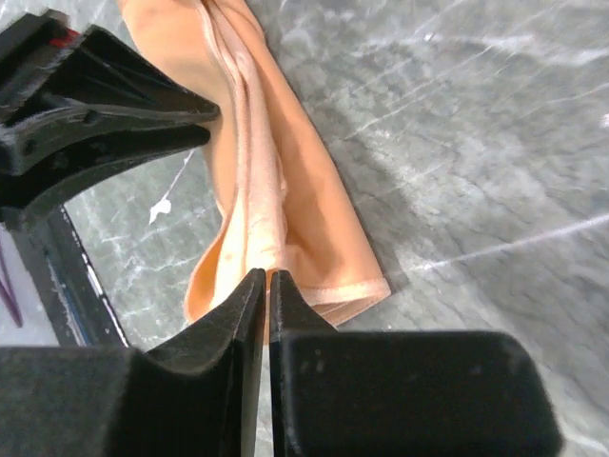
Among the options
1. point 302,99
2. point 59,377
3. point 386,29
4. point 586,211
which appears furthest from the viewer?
point 302,99

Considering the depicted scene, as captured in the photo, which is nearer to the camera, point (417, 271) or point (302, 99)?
point (417, 271)

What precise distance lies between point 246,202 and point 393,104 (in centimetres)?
8.5

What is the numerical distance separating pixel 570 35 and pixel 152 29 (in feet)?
0.749

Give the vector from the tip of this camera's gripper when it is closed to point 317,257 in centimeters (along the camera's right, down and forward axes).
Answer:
(1.9, -0.3, 6.0)

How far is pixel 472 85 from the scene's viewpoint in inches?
7.02

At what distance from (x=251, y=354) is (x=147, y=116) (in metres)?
0.154

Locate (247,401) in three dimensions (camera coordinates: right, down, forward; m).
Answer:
(-0.014, 0.042, 0.100)

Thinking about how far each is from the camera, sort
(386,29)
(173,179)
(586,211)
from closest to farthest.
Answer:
(586,211)
(386,29)
(173,179)

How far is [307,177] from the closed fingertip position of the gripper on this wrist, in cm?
8.0

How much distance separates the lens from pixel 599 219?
0.516ft

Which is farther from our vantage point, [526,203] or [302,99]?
[302,99]

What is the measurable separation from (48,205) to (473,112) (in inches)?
8.09

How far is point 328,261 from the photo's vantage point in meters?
0.205

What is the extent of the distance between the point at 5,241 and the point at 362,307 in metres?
0.506

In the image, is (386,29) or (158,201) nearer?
(386,29)

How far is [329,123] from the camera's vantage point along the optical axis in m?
0.221

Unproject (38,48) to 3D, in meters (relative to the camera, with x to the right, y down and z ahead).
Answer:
(-0.130, -0.088, 0.194)

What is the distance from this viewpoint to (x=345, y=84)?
0.213 metres

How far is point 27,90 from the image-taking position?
0.552 ft

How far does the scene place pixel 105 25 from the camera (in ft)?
1.106

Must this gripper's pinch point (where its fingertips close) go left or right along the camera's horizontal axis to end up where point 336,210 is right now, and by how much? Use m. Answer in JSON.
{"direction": "right", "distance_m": 0.029}

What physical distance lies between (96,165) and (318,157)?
0.117m

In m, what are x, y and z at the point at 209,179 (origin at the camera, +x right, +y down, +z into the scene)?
(-0.065, -0.033, 0.278)

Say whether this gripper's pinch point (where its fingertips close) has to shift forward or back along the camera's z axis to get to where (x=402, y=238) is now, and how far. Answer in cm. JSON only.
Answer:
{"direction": "forward", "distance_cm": 5.4}

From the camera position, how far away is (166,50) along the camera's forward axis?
252 mm

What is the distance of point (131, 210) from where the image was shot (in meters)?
0.337
